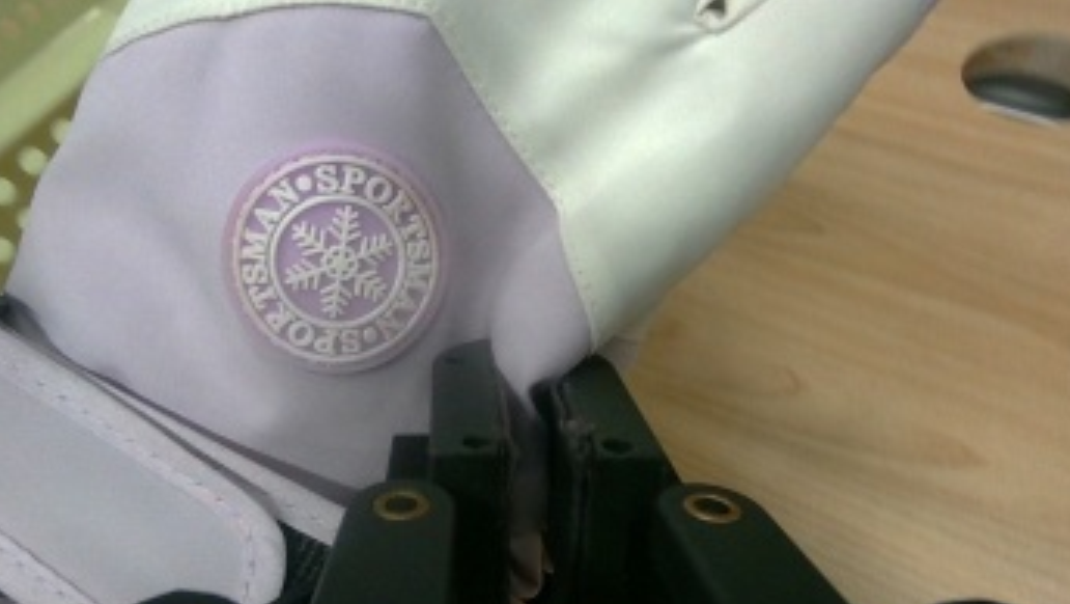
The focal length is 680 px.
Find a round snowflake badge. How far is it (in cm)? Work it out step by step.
Location: (334, 259)
Opposite edges: (231, 259), (440, 259)
Size in pixels = 440 - 231 = 209 px
True size ≈ 2.9 cm
Depth = focal length * true size / size in pixels = 680 * 2.9 / 209 = 9.4 cm
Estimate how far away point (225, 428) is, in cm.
9.6
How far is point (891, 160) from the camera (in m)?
0.25
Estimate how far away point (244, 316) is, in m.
0.10
